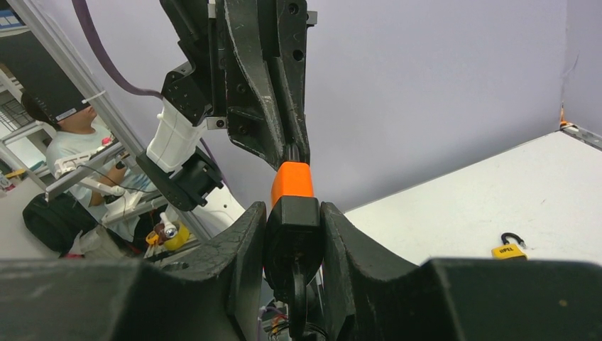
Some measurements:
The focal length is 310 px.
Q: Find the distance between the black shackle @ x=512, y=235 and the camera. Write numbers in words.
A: Twenty-four inches
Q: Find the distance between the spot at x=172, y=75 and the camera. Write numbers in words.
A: Thirteen inches
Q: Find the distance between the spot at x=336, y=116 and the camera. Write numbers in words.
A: Thirty inches
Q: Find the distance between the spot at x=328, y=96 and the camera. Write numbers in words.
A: Twenty-nine inches
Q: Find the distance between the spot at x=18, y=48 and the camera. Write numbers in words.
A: Twenty-eight inches
